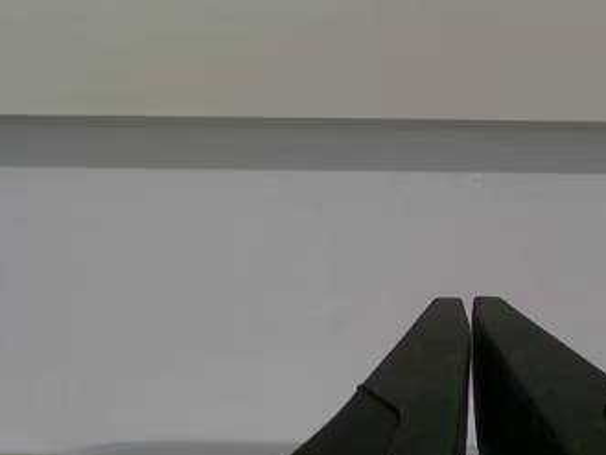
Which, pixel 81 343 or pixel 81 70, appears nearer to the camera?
pixel 81 70

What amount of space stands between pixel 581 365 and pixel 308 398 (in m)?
0.517

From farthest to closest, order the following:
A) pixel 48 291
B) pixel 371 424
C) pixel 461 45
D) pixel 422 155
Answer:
pixel 48 291
pixel 422 155
pixel 461 45
pixel 371 424

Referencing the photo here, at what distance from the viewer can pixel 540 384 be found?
72 millimetres

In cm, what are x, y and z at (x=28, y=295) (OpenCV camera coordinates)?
(-20.3, 5.1, 57.2)

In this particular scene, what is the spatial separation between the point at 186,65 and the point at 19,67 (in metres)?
0.103

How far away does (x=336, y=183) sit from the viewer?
0.509 metres

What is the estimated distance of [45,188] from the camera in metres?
0.537

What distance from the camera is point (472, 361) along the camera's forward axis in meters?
0.086

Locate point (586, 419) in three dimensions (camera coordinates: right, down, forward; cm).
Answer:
(2.6, 1.8, 6.4)

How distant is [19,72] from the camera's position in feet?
1.514

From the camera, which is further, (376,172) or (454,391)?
(376,172)

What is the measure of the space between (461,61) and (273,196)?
16.8 centimetres

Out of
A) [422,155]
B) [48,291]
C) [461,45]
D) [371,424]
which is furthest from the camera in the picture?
[48,291]

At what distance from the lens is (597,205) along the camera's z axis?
490 mm

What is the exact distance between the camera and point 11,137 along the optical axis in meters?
0.525

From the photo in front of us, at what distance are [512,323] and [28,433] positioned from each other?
603mm

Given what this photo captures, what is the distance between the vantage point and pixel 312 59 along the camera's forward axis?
434 millimetres

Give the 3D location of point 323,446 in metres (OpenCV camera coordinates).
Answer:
(0.002, 0.018, 0.062)

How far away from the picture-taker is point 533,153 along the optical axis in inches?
18.98

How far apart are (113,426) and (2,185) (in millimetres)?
210

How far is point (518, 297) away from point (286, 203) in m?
0.184
